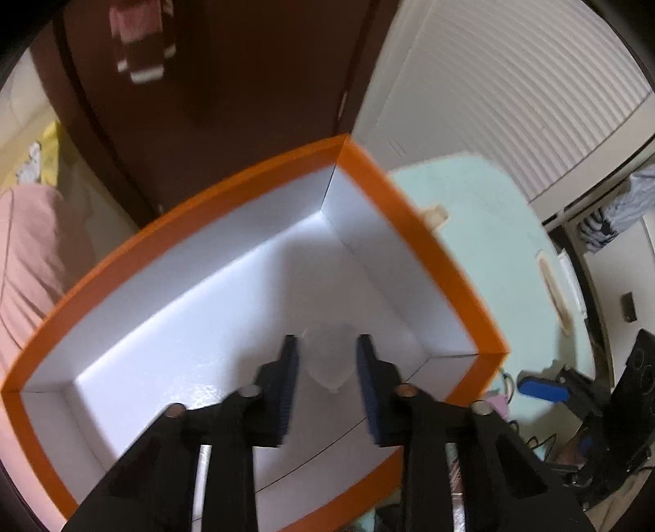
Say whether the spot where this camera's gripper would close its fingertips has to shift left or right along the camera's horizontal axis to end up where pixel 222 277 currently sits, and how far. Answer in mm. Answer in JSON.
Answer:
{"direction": "left", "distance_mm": 60}

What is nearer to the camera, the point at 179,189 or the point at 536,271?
the point at 536,271

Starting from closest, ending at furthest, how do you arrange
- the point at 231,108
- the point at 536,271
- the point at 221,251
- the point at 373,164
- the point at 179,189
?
the point at 373,164
the point at 221,251
the point at 536,271
the point at 231,108
the point at 179,189

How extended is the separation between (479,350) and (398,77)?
74.0cm

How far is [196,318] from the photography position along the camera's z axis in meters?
0.127

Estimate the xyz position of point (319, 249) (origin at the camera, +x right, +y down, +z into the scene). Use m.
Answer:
(-0.004, -0.017, 0.154)

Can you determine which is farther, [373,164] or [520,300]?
[520,300]

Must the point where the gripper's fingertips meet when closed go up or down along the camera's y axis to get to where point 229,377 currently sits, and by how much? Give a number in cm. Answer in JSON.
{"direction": "down", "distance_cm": 1.9}

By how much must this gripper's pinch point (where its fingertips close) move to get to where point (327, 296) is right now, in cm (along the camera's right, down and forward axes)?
(0.1, -2.4, 1.6)

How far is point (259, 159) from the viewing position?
0.732 m

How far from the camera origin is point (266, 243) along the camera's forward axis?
146mm

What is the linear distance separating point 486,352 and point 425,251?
57 mm

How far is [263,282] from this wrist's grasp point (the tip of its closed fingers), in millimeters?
49

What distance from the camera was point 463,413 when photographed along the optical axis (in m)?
0.068

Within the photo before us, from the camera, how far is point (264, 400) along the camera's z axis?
7.6 centimetres

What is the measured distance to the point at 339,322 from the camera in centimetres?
14.2

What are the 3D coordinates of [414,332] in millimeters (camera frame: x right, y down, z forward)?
(54, 33, 145)

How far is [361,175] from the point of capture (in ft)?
0.362

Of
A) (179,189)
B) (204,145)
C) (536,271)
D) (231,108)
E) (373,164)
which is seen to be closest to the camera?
(373,164)

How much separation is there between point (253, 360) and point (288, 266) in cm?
5.8

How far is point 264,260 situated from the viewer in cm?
14.4

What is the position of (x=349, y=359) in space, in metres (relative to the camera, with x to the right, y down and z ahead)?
(0.013, 0.046, 0.136)

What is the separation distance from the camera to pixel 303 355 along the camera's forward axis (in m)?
0.132

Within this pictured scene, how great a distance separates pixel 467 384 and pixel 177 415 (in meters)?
0.117

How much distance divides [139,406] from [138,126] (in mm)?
594

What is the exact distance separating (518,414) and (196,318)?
0.845 feet
